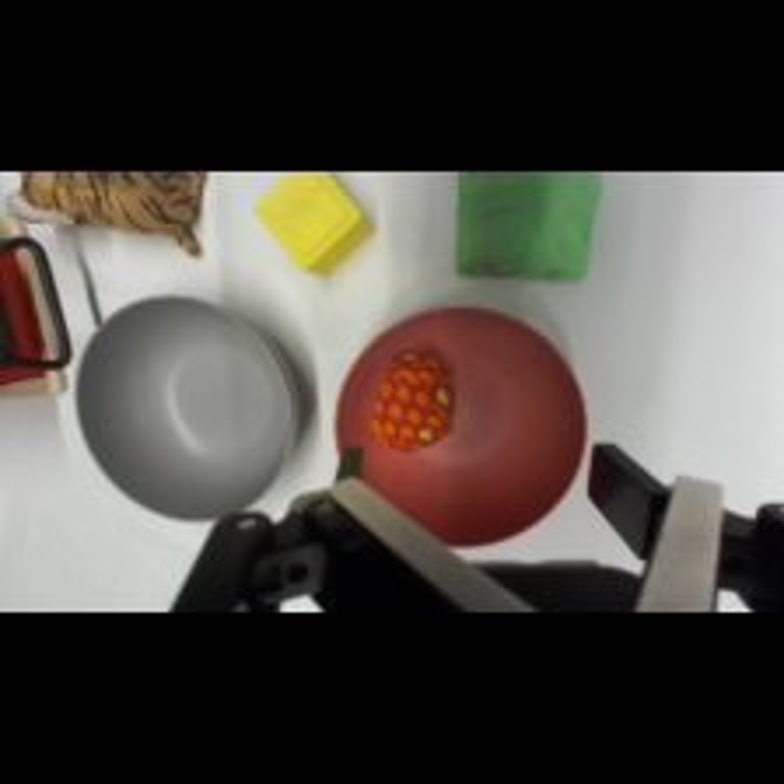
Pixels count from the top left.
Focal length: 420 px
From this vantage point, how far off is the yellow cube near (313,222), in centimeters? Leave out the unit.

28.7

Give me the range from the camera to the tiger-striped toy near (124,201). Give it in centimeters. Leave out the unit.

29.3

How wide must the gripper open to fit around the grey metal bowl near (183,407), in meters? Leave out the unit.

0.169

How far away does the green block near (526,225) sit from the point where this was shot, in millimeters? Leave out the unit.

271

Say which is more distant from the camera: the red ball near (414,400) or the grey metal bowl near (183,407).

grey metal bowl

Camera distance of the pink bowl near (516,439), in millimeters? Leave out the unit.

335

